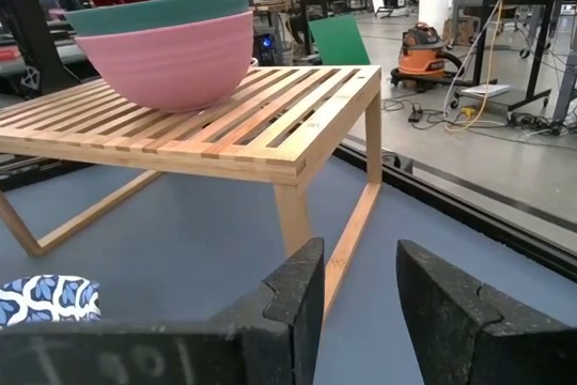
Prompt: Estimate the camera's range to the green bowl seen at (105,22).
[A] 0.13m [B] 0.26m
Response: [B]

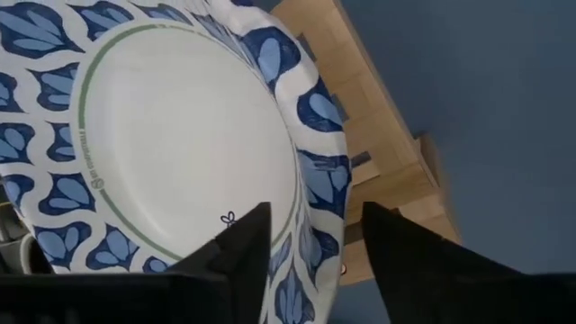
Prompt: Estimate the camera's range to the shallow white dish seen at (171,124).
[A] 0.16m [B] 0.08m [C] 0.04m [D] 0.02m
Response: [A]

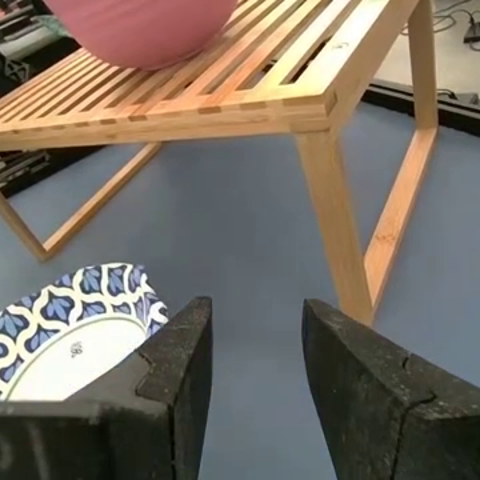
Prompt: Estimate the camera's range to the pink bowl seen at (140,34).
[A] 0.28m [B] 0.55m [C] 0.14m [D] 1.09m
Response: [A]

